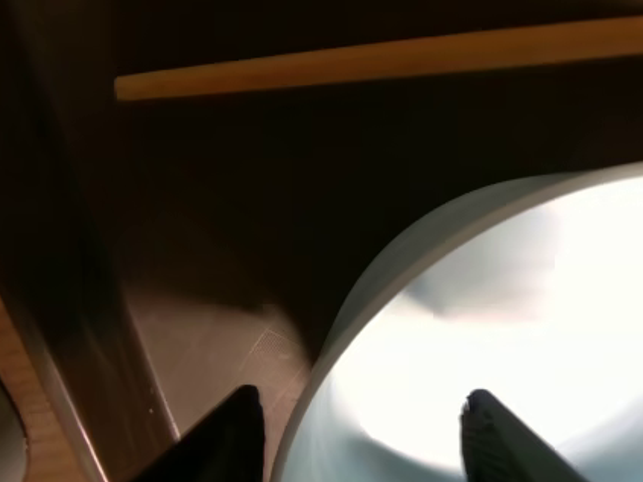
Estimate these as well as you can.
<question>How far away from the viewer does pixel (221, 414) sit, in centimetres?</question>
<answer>8.1</answer>
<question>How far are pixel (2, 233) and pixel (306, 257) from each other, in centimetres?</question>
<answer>6.4</answer>
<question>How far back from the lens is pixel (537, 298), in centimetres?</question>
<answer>11.6</answer>
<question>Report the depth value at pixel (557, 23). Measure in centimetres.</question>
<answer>10.0</answer>
